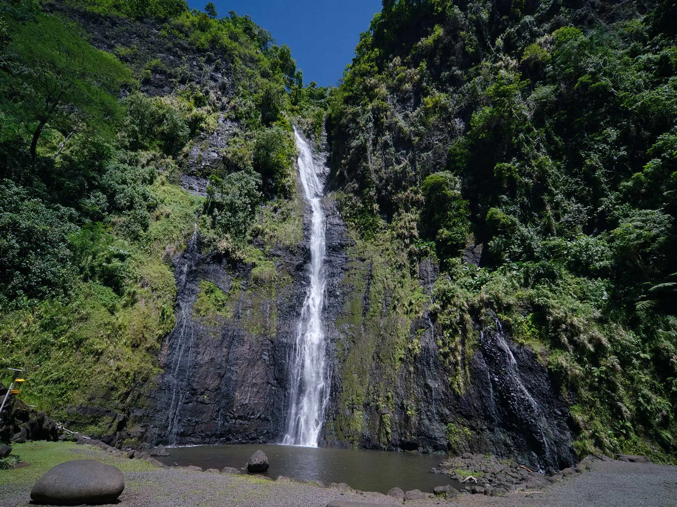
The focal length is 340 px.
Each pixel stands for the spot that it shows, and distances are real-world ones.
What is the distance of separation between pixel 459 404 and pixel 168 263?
16.1 m

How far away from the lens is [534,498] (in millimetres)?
8141

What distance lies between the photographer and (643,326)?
1209 cm

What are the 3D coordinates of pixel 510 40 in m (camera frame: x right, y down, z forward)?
(13.00, -16.13, 25.55)

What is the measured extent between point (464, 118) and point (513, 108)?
4.00 m

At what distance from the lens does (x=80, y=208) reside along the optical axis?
1705cm

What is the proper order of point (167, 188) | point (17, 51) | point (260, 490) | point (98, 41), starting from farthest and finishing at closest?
point (98, 41), point (167, 188), point (17, 51), point (260, 490)

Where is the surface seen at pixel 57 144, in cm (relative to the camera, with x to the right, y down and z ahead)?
(-1689, -655, 2025)

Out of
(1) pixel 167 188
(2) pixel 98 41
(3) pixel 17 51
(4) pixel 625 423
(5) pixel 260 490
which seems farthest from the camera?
(2) pixel 98 41

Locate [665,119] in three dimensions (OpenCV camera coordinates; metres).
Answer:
(15.66, -6.45, 16.16)

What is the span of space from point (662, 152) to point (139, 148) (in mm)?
29610

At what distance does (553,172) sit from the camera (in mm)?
18531

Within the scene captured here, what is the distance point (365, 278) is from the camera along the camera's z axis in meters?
21.2

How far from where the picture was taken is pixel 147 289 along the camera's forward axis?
54.5ft

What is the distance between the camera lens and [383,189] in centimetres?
2419

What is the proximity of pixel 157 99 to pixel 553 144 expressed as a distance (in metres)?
28.6

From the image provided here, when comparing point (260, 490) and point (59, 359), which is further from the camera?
point (59, 359)

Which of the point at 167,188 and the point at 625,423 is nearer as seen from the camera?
the point at 625,423

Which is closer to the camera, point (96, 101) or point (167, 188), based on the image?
point (96, 101)

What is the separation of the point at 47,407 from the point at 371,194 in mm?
20037

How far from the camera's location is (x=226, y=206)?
22.1 meters

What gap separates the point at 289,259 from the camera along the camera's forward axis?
22.2 meters

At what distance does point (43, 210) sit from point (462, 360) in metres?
19.5
